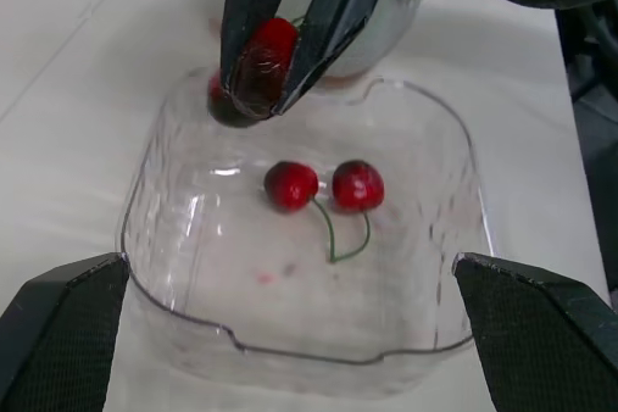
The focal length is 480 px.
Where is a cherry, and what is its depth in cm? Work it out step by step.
Location: (289, 183)
Edges: (273, 166), (308, 202)
Apparent size = √((308 − 273)² + (202 − 166)²) = 50 px
True size ≈ 2.9 cm
Distance = focal length × true size ÷ apparent size = 480 × 2.9 ÷ 50 = 27.8 cm
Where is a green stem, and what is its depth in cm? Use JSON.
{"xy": [335, 257], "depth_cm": 27.4}
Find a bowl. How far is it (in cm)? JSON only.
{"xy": [245, 300], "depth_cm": 25.4}
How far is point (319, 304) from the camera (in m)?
0.26
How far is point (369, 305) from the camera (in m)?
0.26
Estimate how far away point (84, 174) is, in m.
0.29
